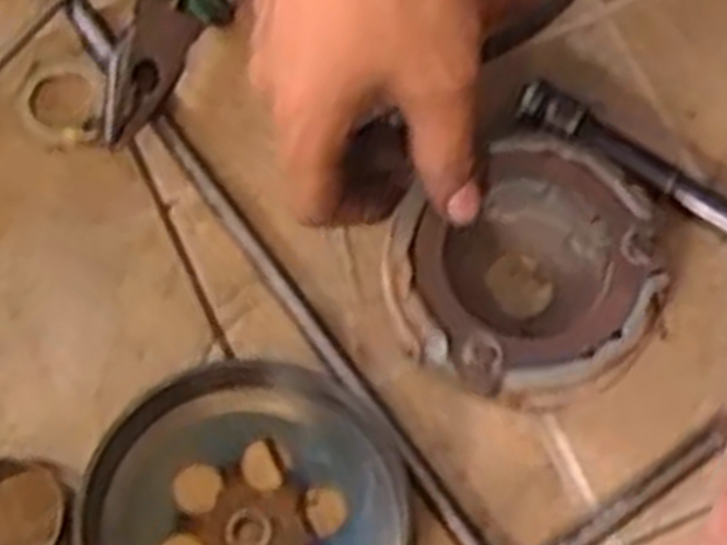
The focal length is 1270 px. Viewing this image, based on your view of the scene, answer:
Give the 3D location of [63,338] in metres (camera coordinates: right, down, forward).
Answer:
(-0.118, 0.026, 0.496)

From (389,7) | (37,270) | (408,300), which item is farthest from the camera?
(37,270)

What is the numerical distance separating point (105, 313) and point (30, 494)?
0.250 feet

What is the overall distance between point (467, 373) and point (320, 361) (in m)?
0.063

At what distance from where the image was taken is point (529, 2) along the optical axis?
513 millimetres

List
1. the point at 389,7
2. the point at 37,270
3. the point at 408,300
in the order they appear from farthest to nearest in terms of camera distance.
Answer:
the point at 37,270 > the point at 408,300 > the point at 389,7

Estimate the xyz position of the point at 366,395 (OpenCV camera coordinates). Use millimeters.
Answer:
(1, 47, 482)

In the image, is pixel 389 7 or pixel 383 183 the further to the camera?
pixel 383 183

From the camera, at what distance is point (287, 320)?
1.640 ft

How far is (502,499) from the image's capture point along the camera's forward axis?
0.474 meters

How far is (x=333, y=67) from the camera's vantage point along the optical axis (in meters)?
0.428

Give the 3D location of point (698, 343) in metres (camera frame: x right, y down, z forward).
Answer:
(0.131, 0.028, 0.496)

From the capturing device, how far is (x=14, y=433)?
482mm

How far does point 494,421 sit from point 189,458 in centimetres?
11.7

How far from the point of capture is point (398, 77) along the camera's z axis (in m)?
0.429

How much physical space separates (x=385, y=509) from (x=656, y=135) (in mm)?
189

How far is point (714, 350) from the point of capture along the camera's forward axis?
0.494 m

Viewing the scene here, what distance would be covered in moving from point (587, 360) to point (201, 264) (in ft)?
0.521

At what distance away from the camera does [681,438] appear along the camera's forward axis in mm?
485

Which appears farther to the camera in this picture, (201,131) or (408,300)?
(201,131)

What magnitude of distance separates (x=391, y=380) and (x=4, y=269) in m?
0.164

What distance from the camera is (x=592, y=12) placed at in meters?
0.541
